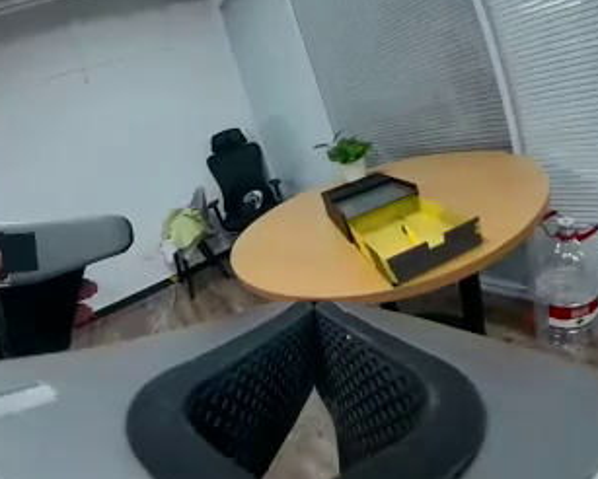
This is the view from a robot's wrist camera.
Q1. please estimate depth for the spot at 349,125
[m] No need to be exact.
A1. 1.6 m

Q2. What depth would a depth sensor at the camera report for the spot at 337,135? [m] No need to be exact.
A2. 1.8 m

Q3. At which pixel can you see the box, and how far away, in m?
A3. 398,217, 0.7 m

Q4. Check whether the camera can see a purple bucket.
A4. No

